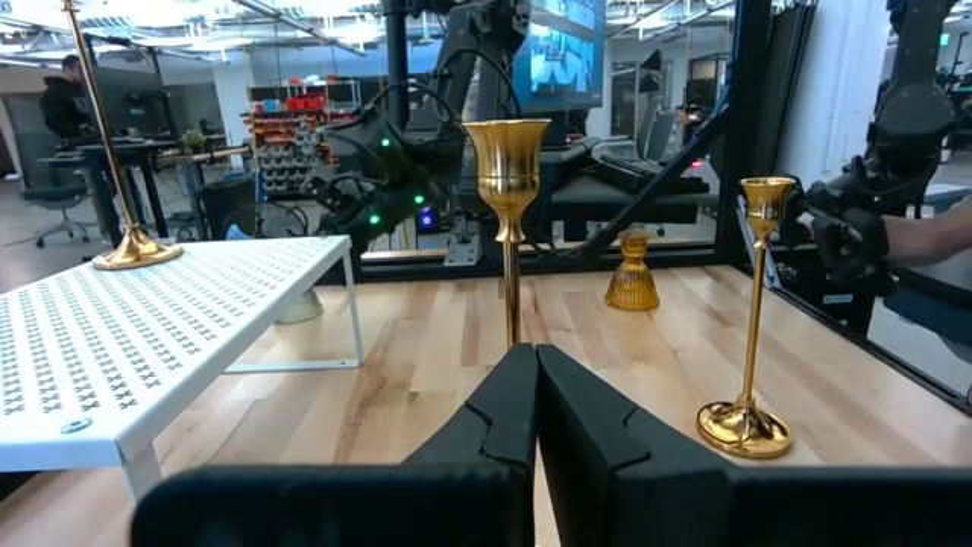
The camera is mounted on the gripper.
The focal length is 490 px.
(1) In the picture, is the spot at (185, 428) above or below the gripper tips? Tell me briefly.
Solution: In the picture, the spot at (185, 428) is below the gripper tips.
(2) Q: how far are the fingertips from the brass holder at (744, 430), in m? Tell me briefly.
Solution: Approximately 0.337 m.
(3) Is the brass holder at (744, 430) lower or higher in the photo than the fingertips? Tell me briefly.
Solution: The brass holder at (744, 430) is lower in the photo.
